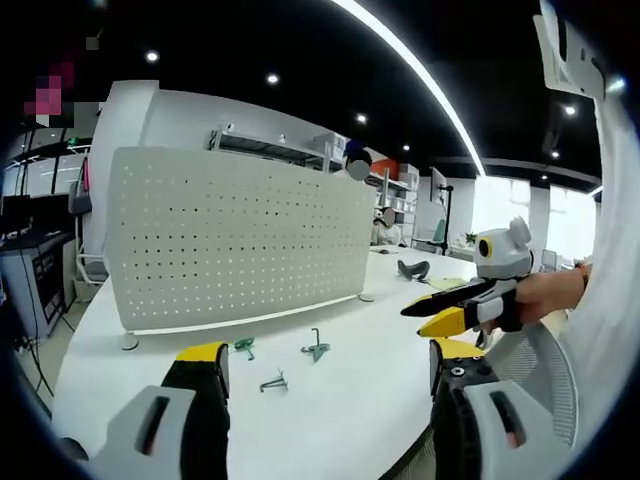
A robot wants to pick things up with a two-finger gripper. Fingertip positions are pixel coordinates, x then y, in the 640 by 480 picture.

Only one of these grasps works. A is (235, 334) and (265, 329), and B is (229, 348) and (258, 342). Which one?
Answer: B

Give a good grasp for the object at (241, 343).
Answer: [[227, 348], [260, 343]]

